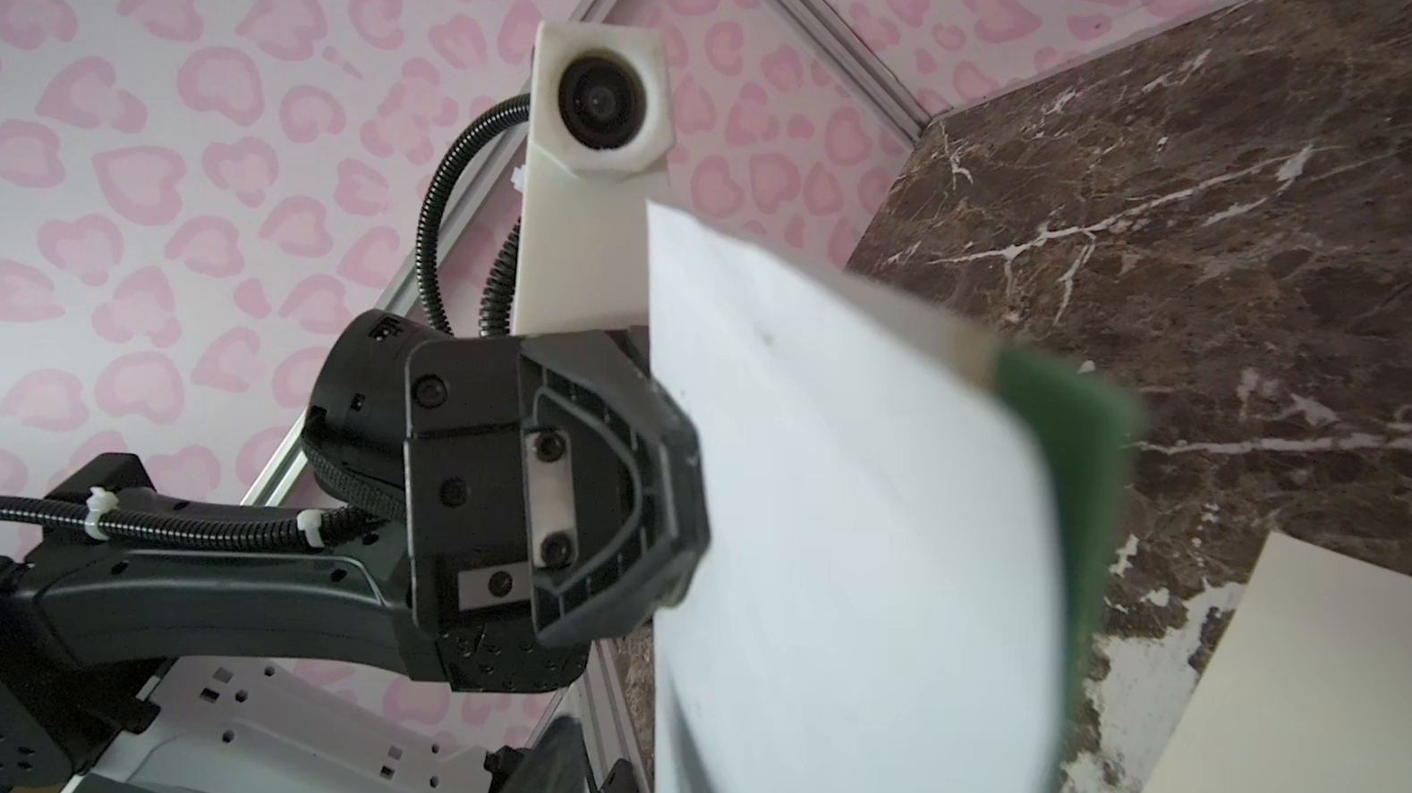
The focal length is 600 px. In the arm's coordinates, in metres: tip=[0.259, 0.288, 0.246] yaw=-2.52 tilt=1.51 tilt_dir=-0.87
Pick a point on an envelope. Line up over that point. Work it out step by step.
Envelope: at (1344, 700)
Going straight down, the gripper lands: below the picture
Error right in the picture ≈ 0.050 m
Error up in the picture ≈ 0.063 m
Picture right, in the arm's axes = (cos(yaw), sin(yaw)) = (cos(-2.52), sin(-2.52)) = (-0.813, -0.582)
Picture up, in the arm's axes = (-sin(yaw), cos(yaw)) = (0.582, -0.813)
Move = error right * picture right + error up * picture up = 0.050 * (-0.813, -0.582) + 0.063 * (0.582, -0.813) = (-0.004, -0.080) m
New position = tip + move = (0.259, 0.288) + (-0.004, -0.080) = (0.255, 0.208) m
Length of the move = sqrt((-0.004)^2 + (-0.080)^2) = 0.080 m
Lined up before the move (within 0.02 m)? 0.080 >= 0.02, so no
